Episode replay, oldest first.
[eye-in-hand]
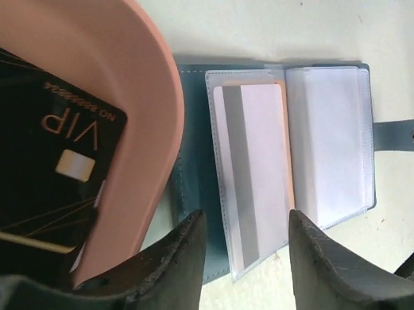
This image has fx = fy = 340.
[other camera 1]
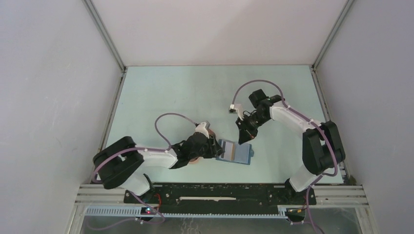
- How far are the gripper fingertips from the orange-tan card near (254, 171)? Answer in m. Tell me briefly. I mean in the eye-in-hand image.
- 0.026 meters from the fingertips.
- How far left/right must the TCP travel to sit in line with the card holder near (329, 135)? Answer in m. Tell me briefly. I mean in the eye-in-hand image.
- 0.049 meters to the right, more or less.
